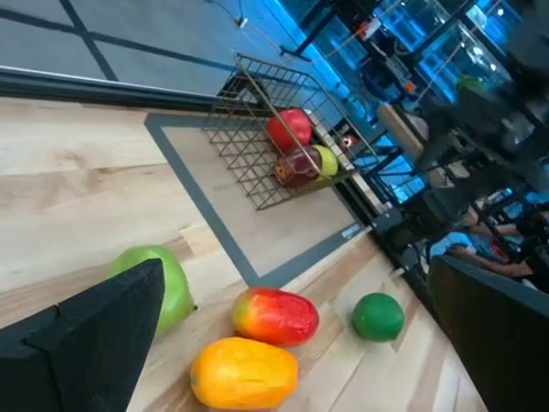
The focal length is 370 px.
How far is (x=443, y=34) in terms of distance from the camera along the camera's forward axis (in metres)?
3.81

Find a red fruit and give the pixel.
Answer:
[291,126]

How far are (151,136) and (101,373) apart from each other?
449mm

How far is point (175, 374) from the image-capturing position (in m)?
0.32

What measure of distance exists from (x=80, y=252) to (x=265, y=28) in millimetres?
4501

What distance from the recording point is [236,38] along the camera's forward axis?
11.784 ft

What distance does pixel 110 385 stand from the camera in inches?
3.01

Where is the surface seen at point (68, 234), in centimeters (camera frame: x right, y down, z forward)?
(-18.5, 2.5, 32.3)

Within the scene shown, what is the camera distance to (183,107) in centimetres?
57.3

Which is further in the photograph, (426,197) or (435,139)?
(426,197)

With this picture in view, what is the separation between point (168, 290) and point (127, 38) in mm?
2373

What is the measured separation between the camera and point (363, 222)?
0.81 meters

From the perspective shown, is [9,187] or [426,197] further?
[426,197]

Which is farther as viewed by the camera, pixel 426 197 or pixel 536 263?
pixel 536 263

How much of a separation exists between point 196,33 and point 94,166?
2.97 meters

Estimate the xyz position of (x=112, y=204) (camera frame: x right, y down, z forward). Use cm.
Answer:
(-16.8, -0.2, 37.7)

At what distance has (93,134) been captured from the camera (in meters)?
0.41

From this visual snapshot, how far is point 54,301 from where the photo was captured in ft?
0.93
